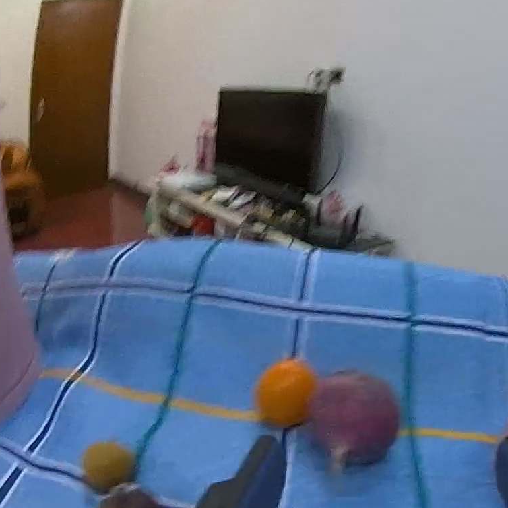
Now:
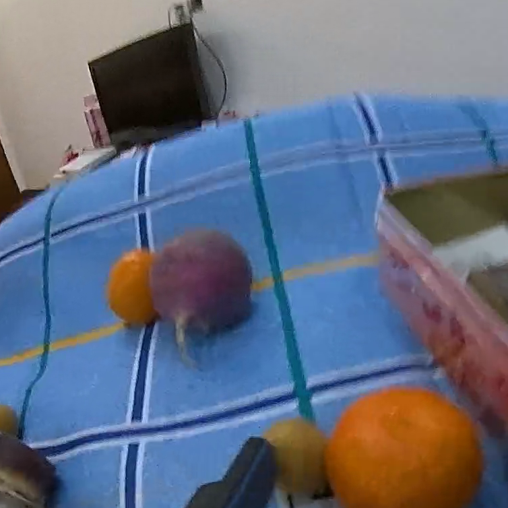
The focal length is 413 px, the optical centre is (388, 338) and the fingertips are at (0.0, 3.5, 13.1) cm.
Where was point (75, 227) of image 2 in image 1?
[226, 299]
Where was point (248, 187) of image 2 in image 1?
[399, 334]
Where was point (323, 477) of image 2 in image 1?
out of view
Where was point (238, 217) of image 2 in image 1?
[384, 358]
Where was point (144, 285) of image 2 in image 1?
[300, 399]
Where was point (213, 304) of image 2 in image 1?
[366, 445]
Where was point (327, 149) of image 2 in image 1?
[473, 324]
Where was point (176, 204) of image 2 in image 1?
[331, 323]
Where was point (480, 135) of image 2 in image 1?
out of view
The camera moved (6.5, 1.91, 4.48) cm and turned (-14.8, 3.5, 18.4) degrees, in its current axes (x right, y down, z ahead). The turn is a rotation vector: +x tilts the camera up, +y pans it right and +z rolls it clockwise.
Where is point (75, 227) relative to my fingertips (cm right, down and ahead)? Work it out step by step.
Same point in image 1: (226, 299)
Lens distortion: too large to triangulate
Estimated depth ≈ 20.8 cm
Right of the camera ≈ -20.8 cm
Down from the camera ≈ -7.4 cm
Offset = (right, down, depth) - fingertips = (-20.8, -7.4, 20.8) - (0.0, 3.5, 13.1) = (-20.8, -10.9, 7.7) cm
If I closed now, would that point be between the fingertips? no
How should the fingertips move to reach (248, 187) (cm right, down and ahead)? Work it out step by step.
Same point in image 1: (399, 334)
Lens distortion: too large to triangulate
Estimated depth ≈ 23.0 cm
Right of the camera ≈ -8.5 cm
Down from the camera ≈ -9.2 cm
Offset = (right, down, depth) - fingertips = (-8.5, -9.2, 23.0) - (0.0, 3.5, 13.1) = (-8.5, -12.7, 9.9) cm
If I closed now, would that point be between the fingertips? no
